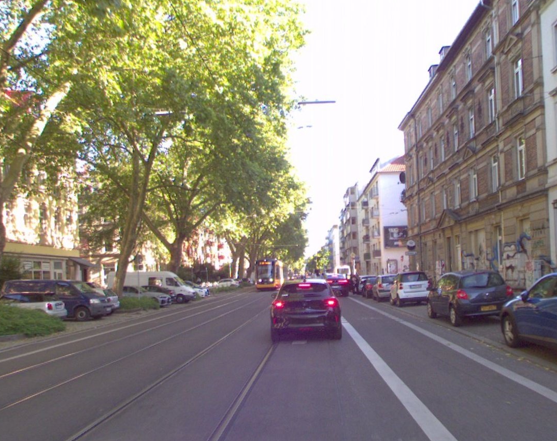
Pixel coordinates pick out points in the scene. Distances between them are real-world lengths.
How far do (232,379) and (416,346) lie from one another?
177 inches

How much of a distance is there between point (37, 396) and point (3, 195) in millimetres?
13585

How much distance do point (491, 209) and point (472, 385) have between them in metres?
22.0

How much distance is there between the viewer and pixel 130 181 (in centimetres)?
3489

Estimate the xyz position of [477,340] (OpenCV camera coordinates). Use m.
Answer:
(4.55, 2.67, 10.95)

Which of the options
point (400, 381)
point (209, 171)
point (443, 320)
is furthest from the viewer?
point (209, 171)

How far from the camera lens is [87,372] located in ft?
28.5

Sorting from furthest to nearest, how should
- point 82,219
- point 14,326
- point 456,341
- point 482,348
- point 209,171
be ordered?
1. point 82,219
2. point 209,171
3. point 14,326
4. point 456,341
5. point 482,348

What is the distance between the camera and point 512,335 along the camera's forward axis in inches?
376

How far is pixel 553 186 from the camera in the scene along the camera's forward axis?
2016cm

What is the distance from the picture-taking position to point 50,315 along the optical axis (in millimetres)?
18840

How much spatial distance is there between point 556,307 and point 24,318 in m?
16.6

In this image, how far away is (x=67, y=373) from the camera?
8.78 metres

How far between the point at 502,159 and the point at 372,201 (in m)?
48.1

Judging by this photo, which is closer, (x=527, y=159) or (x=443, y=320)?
(x=443, y=320)

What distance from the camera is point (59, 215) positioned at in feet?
152

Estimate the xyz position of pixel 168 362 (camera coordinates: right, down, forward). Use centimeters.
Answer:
(-203, 262, 921)

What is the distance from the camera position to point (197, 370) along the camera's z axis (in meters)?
8.38

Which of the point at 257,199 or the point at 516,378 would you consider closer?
the point at 516,378

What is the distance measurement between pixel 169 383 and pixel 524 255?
2083cm

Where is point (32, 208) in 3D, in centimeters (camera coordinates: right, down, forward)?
(-1974, -74, 4195)

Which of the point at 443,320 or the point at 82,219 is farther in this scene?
the point at 82,219

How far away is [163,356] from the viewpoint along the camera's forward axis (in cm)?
1010
